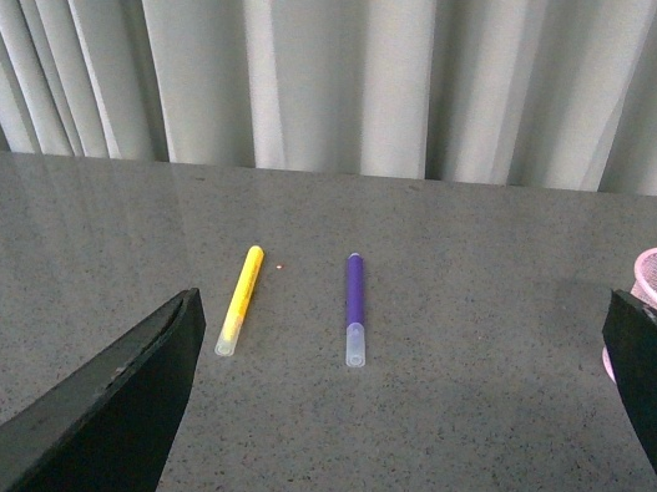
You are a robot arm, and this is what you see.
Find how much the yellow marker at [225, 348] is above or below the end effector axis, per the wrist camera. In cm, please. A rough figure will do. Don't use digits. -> Twenty-four centimetres down
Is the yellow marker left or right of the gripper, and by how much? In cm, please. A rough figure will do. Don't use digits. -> Eleven centimetres left
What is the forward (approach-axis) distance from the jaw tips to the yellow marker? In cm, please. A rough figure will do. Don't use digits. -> Twenty-two centimetres
